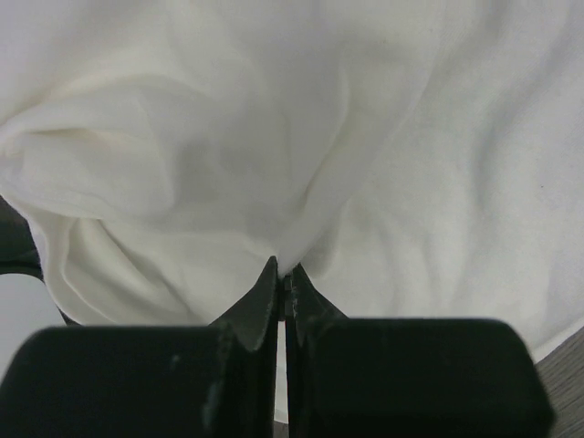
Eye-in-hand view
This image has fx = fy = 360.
What's the distance to point (88,89) from the camera position? A rough figure will do. -> 5 in.
What's the distance to point (273,162) from the camera position? A rough figure will do. -> 5 in.
What's the distance to point (206,212) from the camera position? A rough figure will do. -> 6 in.
What's the distance to point (224,199) from the camera position? A rough figure will do. -> 6 in.
What's the distance to point (147,123) from the camera position? A rough figure will do. -> 5 in.
What's the distance to point (513,190) from the camera position? A rough figure will do. -> 5 in.
More than 3 in between the camera and point (86,58)? (Y/N) -> Y.
Estimate, in the real 3D scene, the distance from point (513,190) to point (273,162). A rough figure will do. -> 3 in.
